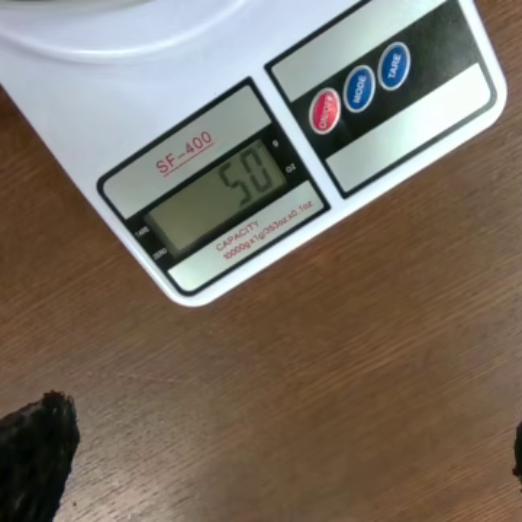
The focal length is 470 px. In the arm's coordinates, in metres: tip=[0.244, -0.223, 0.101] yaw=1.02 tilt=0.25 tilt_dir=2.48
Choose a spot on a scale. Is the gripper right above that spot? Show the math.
Scale: at (232, 116)
Spot straight below the gripper: (295, 287)
Offset right in the image ~ -0.023 m
Offset up in the image ~ 0.069 m
Image right, in the arm's axes = (cos(yaw), sin(yaw)) = (cos(1.02), sin(1.02)) = (0.523, 0.852)
Image up, in the arm's axes = (-sin(yaw), cos(yaw)) = (-0.852, 0.523)
Move = offset right * image right + offset up * image up = -0.023 * (0.523, 0.852) + 0.069 * (-0.852, 0.523) = (-0.071, 0.016) m
Goal = tip + move = (0.244, -0.223) + (-0.071, 0.016) = (0.173, -0.207) m
Distance to move = sqrt((-0.071)**2 + 0.016**2) = 0.073 m
Lined up (within 0.02 m)? 0.073 >= 0.02, so no
